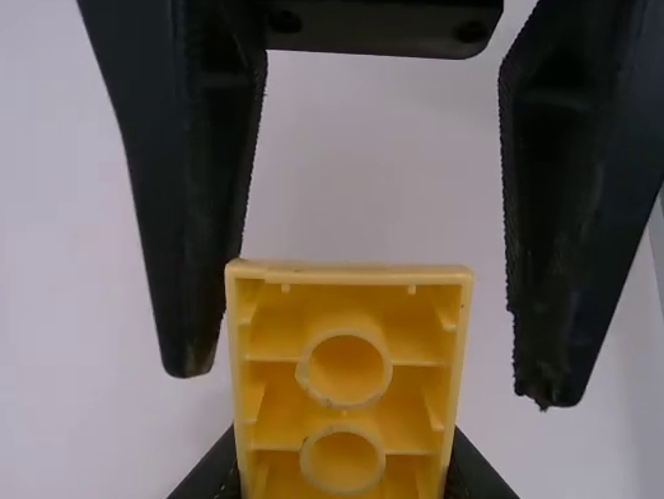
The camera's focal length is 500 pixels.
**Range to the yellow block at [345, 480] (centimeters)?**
7.4cm from the camera.

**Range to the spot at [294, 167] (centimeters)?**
34.5cm from the camera.

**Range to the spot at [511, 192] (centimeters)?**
9.4cm from the camera.

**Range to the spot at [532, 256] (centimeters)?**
8.4cm from the camera.

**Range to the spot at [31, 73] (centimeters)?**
36.5cm from the camera.

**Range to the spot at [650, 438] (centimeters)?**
28.7cm from the camera.

